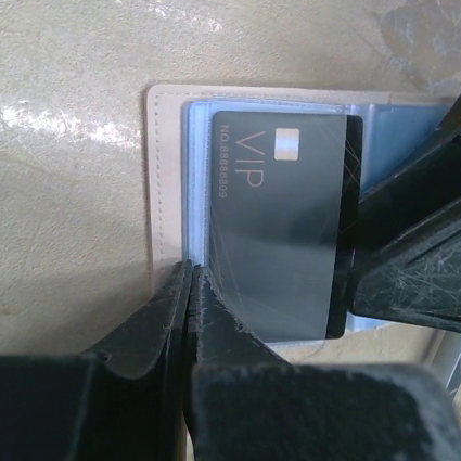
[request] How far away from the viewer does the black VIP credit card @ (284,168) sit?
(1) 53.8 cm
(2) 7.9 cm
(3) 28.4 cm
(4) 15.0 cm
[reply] (4) 15.0 cm
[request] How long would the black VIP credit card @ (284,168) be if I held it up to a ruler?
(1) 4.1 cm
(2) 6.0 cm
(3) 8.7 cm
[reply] (3) 8.7 cm
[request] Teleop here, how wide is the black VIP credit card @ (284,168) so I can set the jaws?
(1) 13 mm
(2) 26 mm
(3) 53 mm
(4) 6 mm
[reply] (3) 53 mm
